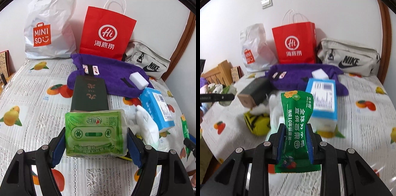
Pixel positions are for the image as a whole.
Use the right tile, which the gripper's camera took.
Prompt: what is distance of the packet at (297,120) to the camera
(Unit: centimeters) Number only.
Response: 11.5

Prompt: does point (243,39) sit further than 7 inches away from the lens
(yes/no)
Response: yes

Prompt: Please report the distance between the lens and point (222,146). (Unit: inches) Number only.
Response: 7.5

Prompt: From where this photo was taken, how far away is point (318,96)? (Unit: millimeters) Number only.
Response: 233

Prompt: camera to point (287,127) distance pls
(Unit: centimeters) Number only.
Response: 10.9

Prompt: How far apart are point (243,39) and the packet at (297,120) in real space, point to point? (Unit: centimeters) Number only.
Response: 59.8

